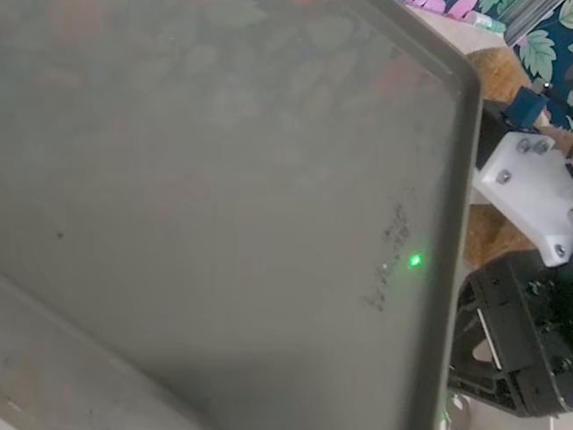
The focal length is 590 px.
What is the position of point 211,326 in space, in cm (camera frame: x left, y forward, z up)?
(1.9, 14.2, -2.5)

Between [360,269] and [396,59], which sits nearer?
[360,269]

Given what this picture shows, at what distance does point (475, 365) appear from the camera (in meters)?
0.280

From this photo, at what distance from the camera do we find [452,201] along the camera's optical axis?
0.697ft

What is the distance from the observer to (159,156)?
0.158m

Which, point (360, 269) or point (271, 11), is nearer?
point (360, 269)

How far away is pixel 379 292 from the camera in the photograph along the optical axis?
176 millimetres

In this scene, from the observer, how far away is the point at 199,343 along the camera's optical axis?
0.452ft

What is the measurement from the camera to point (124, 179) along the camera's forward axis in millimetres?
148

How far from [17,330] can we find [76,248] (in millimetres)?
21

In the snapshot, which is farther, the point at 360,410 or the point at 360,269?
the point at 360,269

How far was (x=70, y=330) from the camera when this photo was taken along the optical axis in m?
0.116

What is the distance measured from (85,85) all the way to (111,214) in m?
0.038

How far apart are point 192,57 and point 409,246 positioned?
0.296 ft

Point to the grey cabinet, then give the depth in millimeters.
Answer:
(65, 107), 149 millimeters

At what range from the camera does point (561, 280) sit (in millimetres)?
252

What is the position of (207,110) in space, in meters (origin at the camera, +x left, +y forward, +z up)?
(0.025, 0.176, 0.030)

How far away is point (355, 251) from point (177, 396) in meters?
0.074
